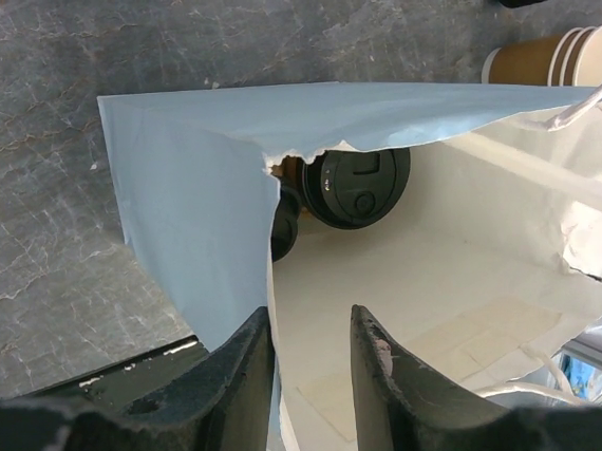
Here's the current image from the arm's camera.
Distance from the fingertips to the black sip lid at (351, 182): 182 mm.
